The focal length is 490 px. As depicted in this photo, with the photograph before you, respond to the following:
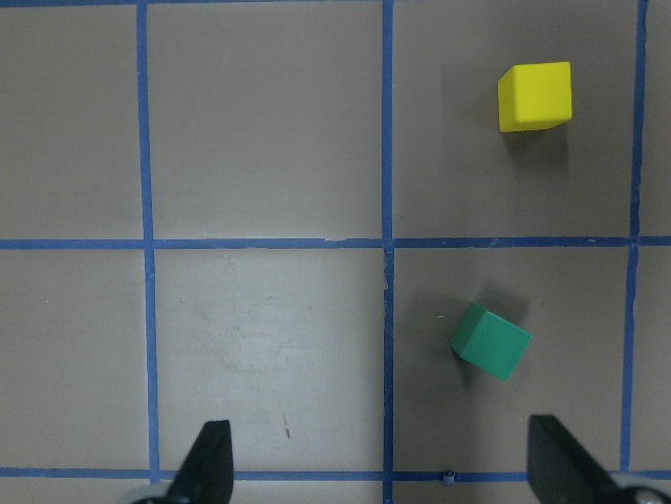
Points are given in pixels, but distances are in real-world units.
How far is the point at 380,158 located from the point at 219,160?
0.158 m

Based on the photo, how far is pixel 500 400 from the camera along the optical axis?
0.491 metres

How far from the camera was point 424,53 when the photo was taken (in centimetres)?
46.9

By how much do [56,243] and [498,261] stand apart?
1.452 feet

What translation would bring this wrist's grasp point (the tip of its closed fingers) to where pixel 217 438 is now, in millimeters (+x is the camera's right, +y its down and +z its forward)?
(-45, -7, -27)

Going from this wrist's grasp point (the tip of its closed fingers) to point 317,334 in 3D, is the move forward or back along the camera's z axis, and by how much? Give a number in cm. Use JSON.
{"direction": "forward", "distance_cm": 33.0}

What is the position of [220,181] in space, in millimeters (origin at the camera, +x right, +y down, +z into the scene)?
(-116, -72, 481)

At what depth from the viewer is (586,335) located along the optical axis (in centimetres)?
48.6

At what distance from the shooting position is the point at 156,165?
1.577ft

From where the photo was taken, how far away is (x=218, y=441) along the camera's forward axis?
0.132 m

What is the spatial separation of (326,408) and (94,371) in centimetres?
24.0

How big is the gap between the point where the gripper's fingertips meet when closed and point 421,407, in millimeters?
355

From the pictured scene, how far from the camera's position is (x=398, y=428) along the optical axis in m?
0.495

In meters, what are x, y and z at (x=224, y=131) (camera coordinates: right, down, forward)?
(-0.111, -0.120, 0.478)

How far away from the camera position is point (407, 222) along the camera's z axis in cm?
48.1

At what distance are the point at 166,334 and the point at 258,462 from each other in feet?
0.531

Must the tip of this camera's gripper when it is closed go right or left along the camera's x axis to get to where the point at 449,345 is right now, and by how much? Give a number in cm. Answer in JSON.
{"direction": "right", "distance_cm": 9.9}

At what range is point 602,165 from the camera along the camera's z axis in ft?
1.554

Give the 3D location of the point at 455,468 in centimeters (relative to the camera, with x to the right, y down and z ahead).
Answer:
(12.0, 21.9, 49.7)

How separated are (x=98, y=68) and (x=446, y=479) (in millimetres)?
536

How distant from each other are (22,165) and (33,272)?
107 millimetres

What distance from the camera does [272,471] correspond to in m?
0.500
